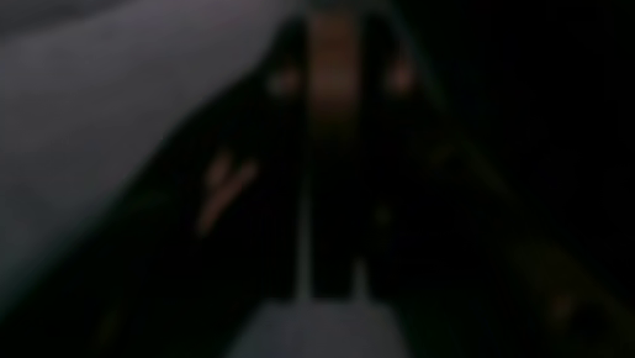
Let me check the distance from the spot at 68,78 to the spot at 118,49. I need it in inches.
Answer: 0.4 inches
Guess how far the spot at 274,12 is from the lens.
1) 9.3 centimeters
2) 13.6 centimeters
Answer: 2
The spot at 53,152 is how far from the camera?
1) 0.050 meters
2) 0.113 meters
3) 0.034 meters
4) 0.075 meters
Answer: 2
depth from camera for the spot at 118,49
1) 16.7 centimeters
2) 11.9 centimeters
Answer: 2
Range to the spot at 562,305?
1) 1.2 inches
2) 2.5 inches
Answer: 2
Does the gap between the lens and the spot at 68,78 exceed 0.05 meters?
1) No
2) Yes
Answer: 2
